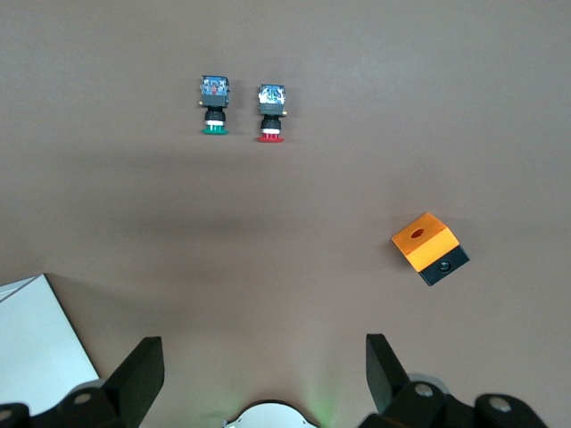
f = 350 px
What about the red button at pixel (270, 114), within 20 inches of the jaw tips? Write 1 for yes and 0 for no. Answer: 1
Which way should I jog the tool to line it up with the orange box at pixel (428, 248), left or right? Answer: right
Please report the distance between the fingertips and the green-capped twin at pixel (214, 107). Answer: Approximately 15.6 inches.
if the hand moves 30 inches straight ahead, does it still fall short of the orange box at pixel (428, 248)
Write 1 for yes and 0 for no. Answer: 0
